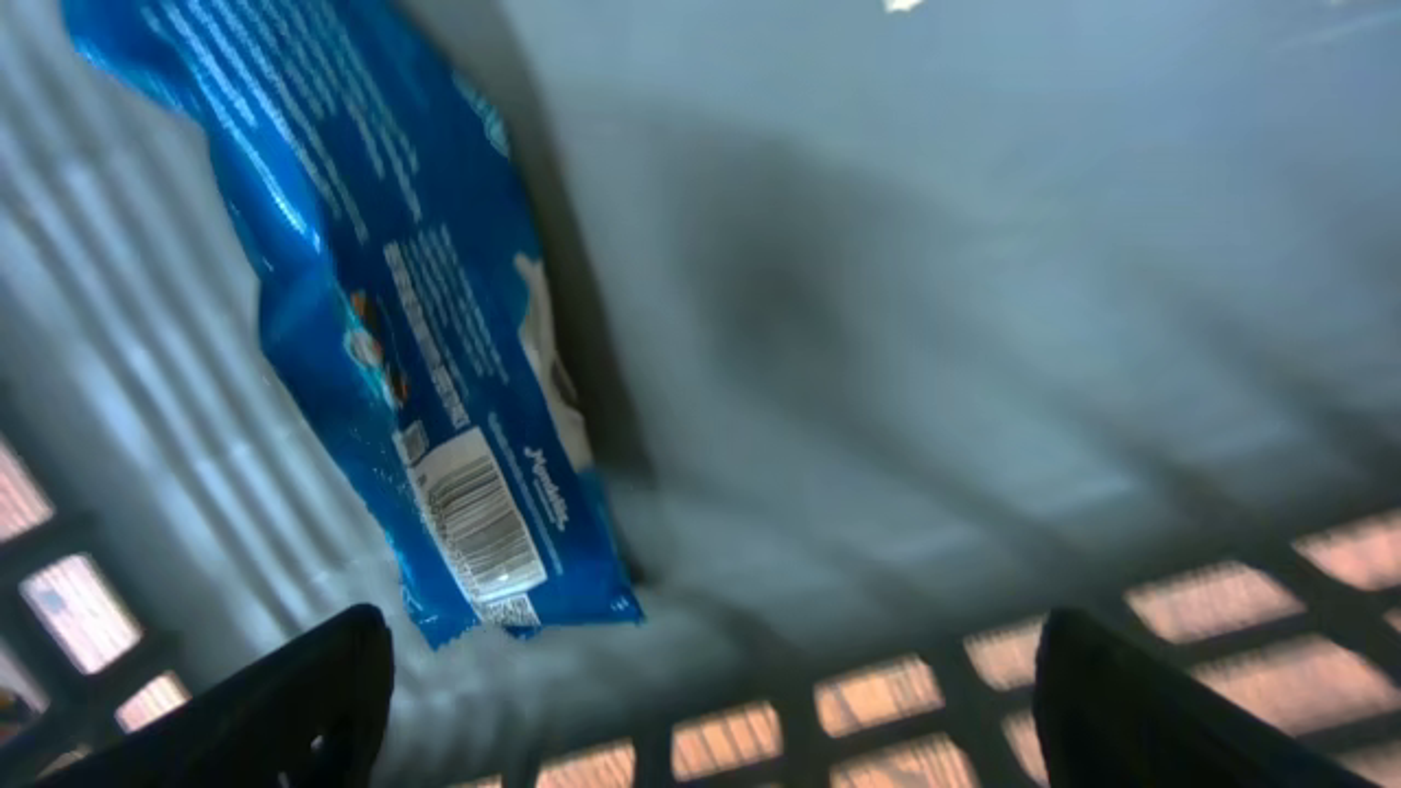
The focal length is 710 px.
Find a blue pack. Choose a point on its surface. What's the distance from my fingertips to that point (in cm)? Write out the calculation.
Where the fingertips would meet: pixel (695, 648), depth ≈ 9.5 cm
Blue pack: pixel (357, 138), depth ≈ 11.9 cm
Ahead = object depth - fingertip depth = 11.9 - 9.5 = 2.4 cm
Right of the fingertips ≈ -5.7 cm
Down from the fingertips ≈ -7.7 cm
Distance = √(ahead² + right² + down²) = √(2.4² + (-5.7)² + (-7.7)²) = 9.9 cm
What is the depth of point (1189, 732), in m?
0.062
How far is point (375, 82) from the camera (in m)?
0.122
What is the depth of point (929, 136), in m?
0.149
